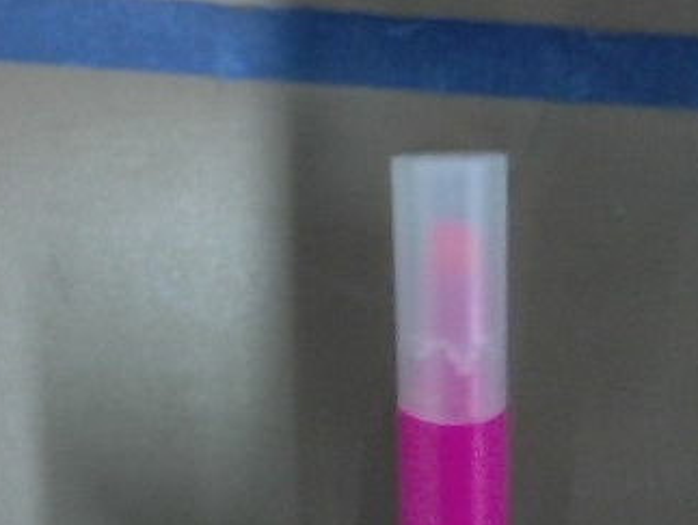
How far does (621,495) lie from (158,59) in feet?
0.31

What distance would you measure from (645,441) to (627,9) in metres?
0.06

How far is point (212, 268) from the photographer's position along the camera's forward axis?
14.5 centimetres

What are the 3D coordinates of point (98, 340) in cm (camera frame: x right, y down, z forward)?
(-3.6, 1.1, 14.6)

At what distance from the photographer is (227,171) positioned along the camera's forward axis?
0.14 m

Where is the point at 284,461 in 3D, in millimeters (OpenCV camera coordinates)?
(-10, 30, 149)

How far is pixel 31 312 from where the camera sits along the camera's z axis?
0.15 m

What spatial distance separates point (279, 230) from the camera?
0.14 m

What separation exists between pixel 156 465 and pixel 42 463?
1.7cm

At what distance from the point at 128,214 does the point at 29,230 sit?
0.01 metres

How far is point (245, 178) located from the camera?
14.3cm

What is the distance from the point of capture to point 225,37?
14.0 centimetres

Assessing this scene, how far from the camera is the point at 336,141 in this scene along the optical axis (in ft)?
0.47

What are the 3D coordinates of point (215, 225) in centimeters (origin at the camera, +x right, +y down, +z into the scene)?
(-1.9, -0.5, 14.4)

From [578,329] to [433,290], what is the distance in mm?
26

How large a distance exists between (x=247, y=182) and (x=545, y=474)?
0.06 m

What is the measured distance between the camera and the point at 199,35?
5.50 inches

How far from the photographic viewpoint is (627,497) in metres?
0.15
